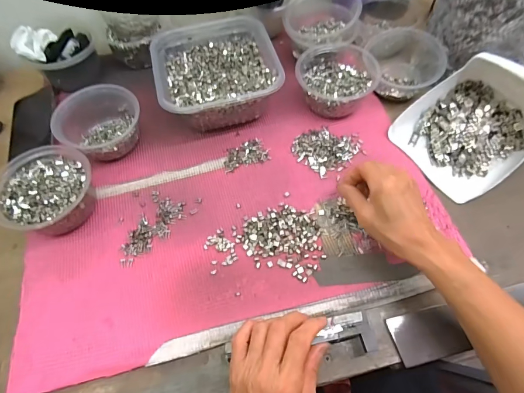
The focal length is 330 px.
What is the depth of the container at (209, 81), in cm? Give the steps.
Endpoints: (155, 91), (282, 65)
Real span ≈ 19.8 cm
Apparent span = √((282 - 155)² + (91 - 65)²) = 130 px
Depth = focal length × real span / apparent span = 330 × 19.8 / 130 = 50.3 cm
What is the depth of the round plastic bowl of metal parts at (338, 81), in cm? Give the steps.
Endpoints: (295, 76), (381, 76)
Real span ≈ 12.9 cm
Apparent span = 381 - 295 = 86 px
Depth = focal length × real span / apparent span = 330 × 12.9 / 86 = 49.5 cm
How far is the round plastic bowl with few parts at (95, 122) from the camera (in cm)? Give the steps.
Endpoints: (50, 123), (138, 123)
Real span ≈ 12.6 cm
Apparent span = 138 - 50 = 88 px
Depth = focal length × real span / apparent span = 330 × 12.6 / 88 = 47.2 cm
